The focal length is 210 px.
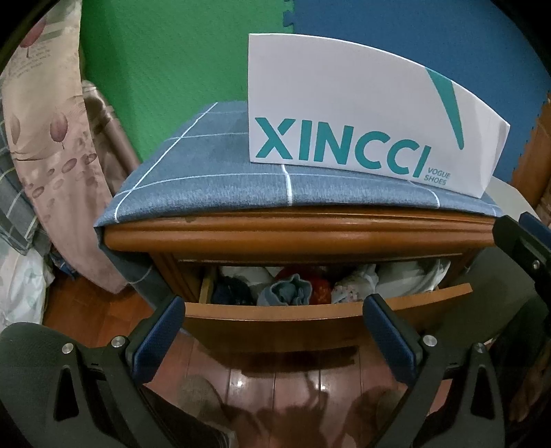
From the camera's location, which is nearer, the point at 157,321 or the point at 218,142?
the point at 157,321

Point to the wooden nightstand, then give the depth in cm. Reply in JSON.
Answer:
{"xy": [296, 231], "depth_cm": 13.3}

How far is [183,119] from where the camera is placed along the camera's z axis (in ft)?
1.686

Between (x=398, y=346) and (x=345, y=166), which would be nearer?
(x=398, y=346)

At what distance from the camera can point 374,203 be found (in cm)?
12.7

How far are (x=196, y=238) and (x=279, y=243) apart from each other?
2.14 inches

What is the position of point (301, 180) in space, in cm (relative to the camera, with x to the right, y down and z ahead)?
(1.7, -3.5, 13.2)

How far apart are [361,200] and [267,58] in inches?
4.64

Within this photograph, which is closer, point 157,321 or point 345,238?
point 157,321

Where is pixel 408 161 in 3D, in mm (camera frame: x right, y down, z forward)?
(117, -65, 150)

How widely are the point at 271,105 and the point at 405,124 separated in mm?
107

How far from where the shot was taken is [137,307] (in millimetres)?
558

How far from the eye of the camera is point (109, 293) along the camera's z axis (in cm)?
57.5

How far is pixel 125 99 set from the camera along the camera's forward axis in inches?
17.10

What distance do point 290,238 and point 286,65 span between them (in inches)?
4.76

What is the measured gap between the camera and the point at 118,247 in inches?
5.33

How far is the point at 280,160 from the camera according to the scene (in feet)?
0.548

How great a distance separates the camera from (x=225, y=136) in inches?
9.62
